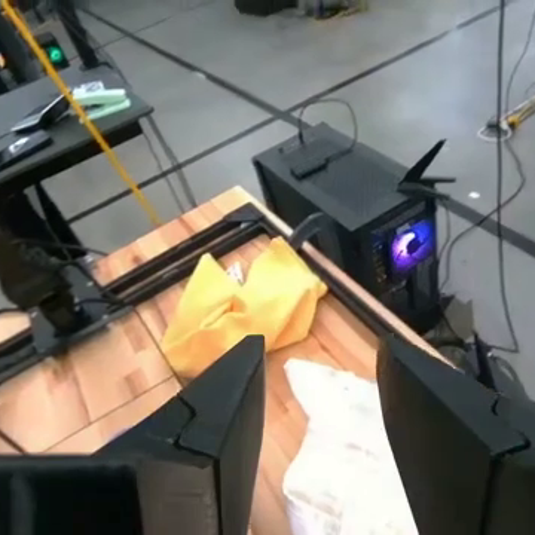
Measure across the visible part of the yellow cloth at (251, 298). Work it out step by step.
Real size: about 23.7 cm
Opposite edges: (166, 326), (317, 277)
Size in pixels = sqrt((317 - 166)^2 + (326 - 277)^2) = 159 px
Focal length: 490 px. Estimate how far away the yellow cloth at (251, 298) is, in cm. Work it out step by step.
Depth = focal length * real size / size in pixels = 490 * 23.7 / 159 = 73.0 cm
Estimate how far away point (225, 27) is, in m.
5.216
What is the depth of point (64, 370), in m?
0.748
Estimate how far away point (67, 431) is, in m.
0.662
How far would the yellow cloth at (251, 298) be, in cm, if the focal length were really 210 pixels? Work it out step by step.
Depth = focal length * real size / size in pixels = 210 * 23.7 / 159 = 31.3 cm
